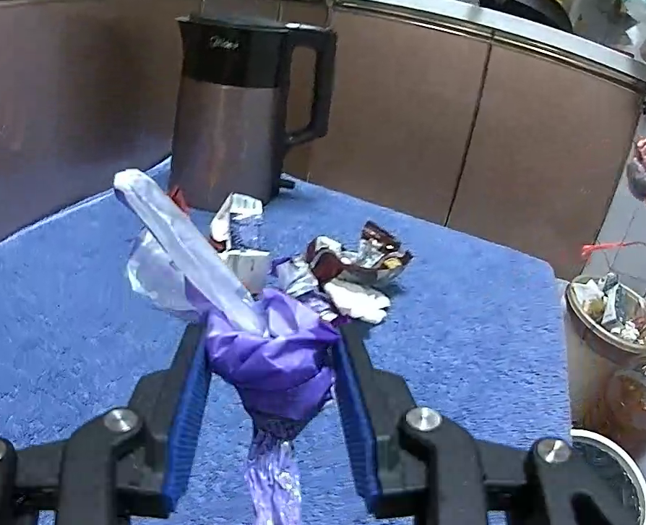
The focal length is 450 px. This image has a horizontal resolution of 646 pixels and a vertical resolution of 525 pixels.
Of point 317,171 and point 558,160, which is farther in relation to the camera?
point 317,171

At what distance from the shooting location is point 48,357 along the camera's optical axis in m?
0.301

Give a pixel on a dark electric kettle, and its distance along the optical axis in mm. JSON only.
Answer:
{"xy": [240, 116], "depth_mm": 499}

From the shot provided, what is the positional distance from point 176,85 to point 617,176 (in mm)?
1119

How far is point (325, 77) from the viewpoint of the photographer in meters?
0.523

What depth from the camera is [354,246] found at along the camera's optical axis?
1.758 ft

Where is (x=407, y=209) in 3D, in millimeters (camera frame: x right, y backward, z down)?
(252, -1290, -153)

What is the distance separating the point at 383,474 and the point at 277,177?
54.6 centimetres

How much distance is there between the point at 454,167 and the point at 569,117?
361 mm

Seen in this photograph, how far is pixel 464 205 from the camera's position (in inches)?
48.06

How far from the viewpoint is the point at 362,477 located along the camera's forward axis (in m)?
0.079

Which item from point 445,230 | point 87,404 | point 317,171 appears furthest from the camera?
point 317,171

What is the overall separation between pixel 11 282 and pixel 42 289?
37mm

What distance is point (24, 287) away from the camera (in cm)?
35.6

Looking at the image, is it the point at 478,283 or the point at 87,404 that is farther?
the point at 478,283

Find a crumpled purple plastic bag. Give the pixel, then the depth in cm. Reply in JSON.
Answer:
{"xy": [272, 369], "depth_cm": 10.6}

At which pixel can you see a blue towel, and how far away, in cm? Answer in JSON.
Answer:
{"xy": [19, 348], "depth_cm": 29.7}

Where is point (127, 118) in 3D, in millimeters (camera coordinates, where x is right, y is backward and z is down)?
(-267, -545, -196)

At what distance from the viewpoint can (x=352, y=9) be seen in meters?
1.064

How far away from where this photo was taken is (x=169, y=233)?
0.121 m

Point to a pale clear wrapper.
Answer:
[186, 246]
